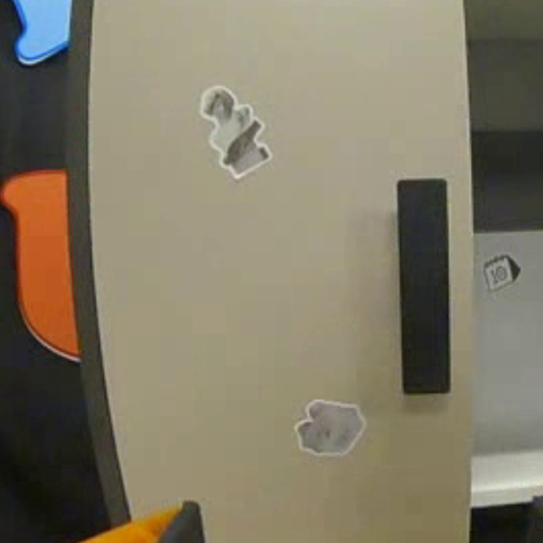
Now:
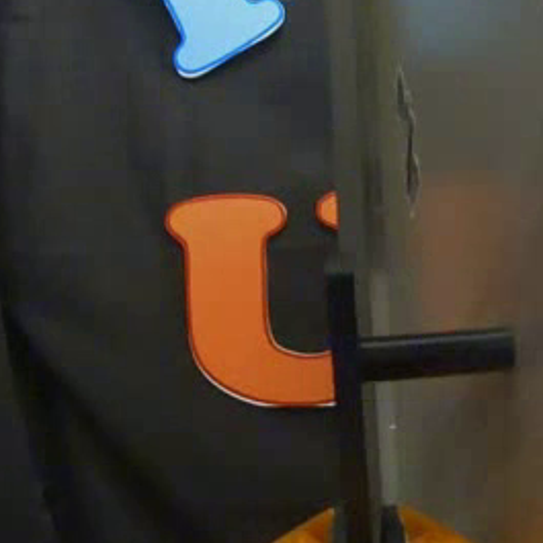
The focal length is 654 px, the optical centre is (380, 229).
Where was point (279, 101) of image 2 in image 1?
hidden
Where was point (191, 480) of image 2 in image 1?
[23, 430]
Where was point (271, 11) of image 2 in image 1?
hidden
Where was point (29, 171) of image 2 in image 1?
out of view
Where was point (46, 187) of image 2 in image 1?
out of view
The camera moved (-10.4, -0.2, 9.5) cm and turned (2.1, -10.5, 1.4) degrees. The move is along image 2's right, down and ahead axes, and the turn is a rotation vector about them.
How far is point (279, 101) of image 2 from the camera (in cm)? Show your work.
Match in image 1: hidden, so can't triangulate
Estimated depth ≈ 76.4 cm
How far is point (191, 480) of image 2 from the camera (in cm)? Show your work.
Match in image 1: (23, 430)
Lens distortion: too large to triangulate
Estimated depth ≈ 76.7 cm
